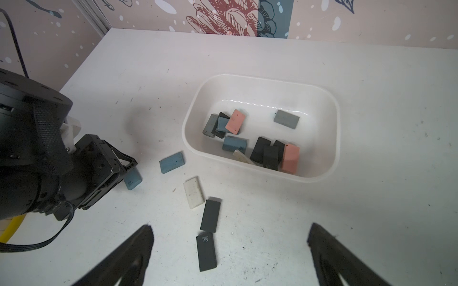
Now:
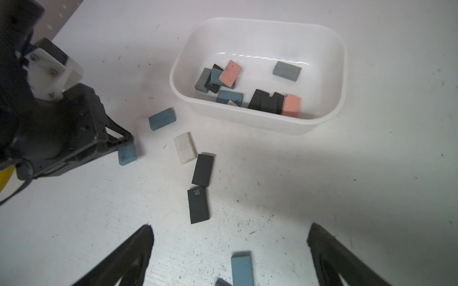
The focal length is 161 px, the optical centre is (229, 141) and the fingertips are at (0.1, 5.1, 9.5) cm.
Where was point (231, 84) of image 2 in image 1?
[236, 132]
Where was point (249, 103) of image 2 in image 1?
[253, 149]
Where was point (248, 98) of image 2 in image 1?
[251, 144]
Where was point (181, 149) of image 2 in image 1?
[190, 194]
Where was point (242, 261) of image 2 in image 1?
out of view
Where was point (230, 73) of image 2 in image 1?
[235, 122]
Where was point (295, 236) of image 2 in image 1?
[298, 284]
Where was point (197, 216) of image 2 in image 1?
[206, 263]
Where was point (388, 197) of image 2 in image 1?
[383, 246]
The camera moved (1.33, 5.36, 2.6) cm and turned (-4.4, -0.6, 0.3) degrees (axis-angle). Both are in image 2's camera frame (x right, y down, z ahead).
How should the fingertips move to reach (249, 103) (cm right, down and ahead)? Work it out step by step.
Same point in image 1: (253, 149)
Lens distortion: small, but non-square pixels can throw off triangulation
Estimated depth ≈ 27.7 cm
Right of the camera ≈ 3.5 cm
Down from the camera ≈ -6.2 cm
Offset = (right, down, depth) - fingertips = (3.5, -6.2, 27.7) - (0.1, 5.1, 9.5) = (3.4, -11.3, 18.2) cm
Would closing now pinch that exact spot? no
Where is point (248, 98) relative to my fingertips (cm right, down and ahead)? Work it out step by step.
Same point in image 1: (251, 144)
Lens distortion: small, but non-square pixels can throw off triangulation
Estimated depth ≈ 29.0 cm
Right of the camera ≈ 3.4 cm
Down from the camera ≈ -7.3 cm
Offset = (right, down, depth) - fingertips = (3.4, -7.3, 29.0) - (0.1, 5.1, 9.5) = (3.3, -12.4, 19.5) cm
Would closing now pinch that exact spot? no
